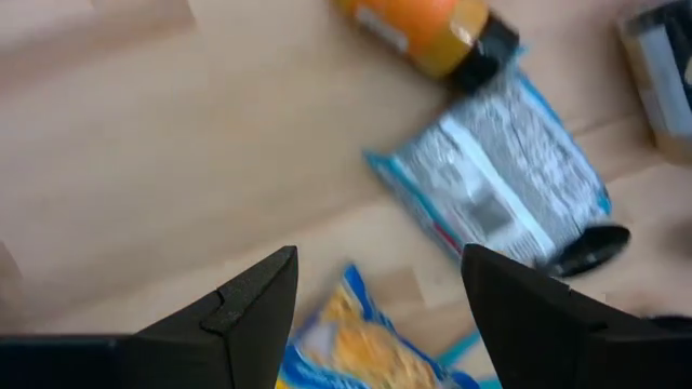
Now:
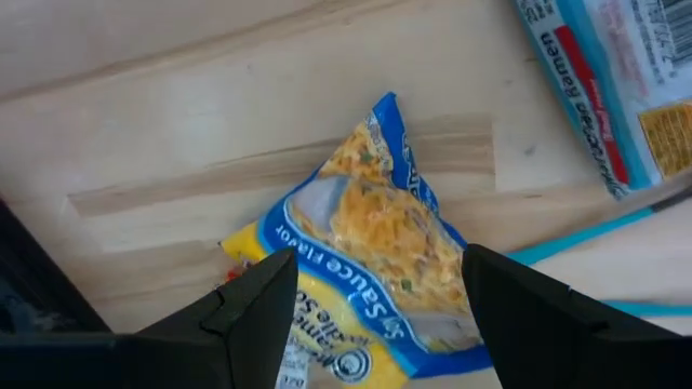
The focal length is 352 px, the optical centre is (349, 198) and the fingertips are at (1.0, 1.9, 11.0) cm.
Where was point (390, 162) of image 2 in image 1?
[361, 306]
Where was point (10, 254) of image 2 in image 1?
out of view
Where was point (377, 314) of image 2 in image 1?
out of view
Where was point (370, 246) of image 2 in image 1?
[359, 363]
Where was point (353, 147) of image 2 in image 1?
[337, 302]
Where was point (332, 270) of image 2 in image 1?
[338, 388]
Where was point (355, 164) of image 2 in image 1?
[340, 313]
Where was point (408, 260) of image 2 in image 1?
[384, 367]
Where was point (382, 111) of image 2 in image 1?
[349, 276]
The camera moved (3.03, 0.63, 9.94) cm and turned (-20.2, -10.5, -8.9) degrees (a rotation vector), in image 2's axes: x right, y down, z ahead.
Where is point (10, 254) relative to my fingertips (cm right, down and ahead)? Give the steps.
Same point in image 1: out of view, so can't triangulate
Depth by eye ≈ 22.5 cm
Right of the camera ≈ -22.0 cm
Down from the camera ≈ 3.7 cm
Offset = (right, down, depth) - fingertips = (-22.0, 3.7, 22.5) - (1.0, 1.9, 11.0) = (-23.0, 1.8, 11.5) cm
If I closed now, would that point be between the fingertips? no
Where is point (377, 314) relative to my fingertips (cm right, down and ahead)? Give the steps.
Same point in image 1: out of view, so can't triangulate
Depth by eye ≈ 17.0 cm
Right of the camera = (x - centre x) * depth / focal length = (377 - 349) * 17.0 / 352 = 1.4 cm
Down from the camera = (y - centre y) * depth / focal length = (314 - 198) * 17.0 / 352 = 5.6 cm
Offset = (right, down, depth) - fingertips = (1.4, 5.6, 17.0) - (1.0, 1.9, 11.0) = (0.4, 3.7, 6.0) cm
If I closed now, would that point be between the fingertips? no
